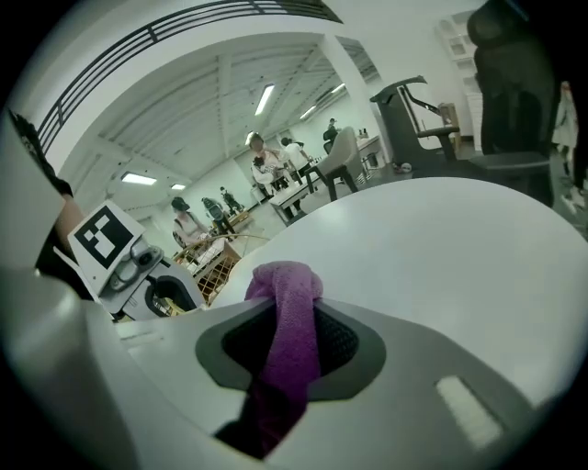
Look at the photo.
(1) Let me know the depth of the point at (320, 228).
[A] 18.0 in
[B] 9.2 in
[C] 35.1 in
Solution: [B] 9.2 in
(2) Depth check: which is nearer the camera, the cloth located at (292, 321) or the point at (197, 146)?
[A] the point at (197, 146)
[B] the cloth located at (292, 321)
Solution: [B] the cloth located at (292, 321)
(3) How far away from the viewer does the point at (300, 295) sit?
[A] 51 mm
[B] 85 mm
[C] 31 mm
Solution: [B] 85 mm
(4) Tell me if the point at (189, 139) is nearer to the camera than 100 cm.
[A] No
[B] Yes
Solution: [A] No
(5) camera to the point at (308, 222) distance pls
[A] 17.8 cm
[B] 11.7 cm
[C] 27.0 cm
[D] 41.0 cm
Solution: [C] 27.0 cm
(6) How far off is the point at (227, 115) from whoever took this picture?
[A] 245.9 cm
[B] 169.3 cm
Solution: [A] 245.9 cm
